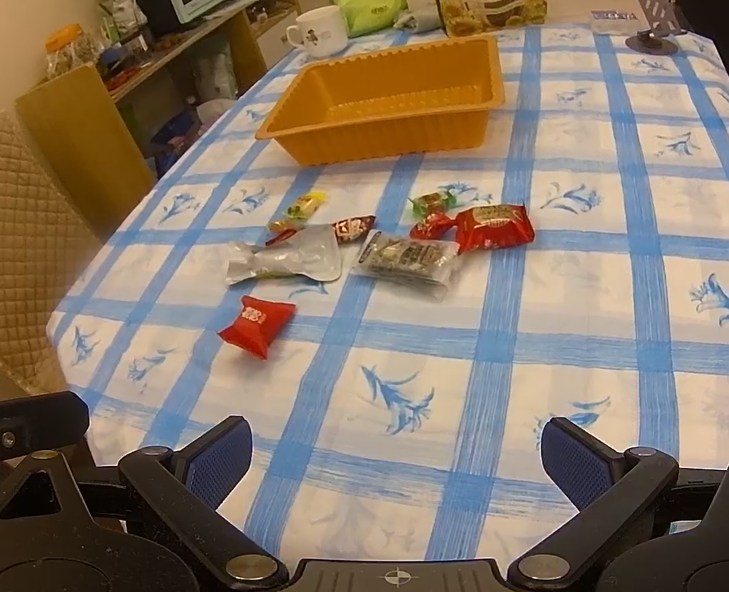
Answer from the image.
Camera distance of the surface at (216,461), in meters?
roughly 0.105 m
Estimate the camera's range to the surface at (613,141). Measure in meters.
roughly 0.476 m
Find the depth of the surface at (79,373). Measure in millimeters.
roughly 453 mm
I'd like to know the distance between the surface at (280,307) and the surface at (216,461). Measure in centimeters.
roughly 31.5 cm
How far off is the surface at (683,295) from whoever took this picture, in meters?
roughly 0.328 m
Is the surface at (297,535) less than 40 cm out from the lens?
yes
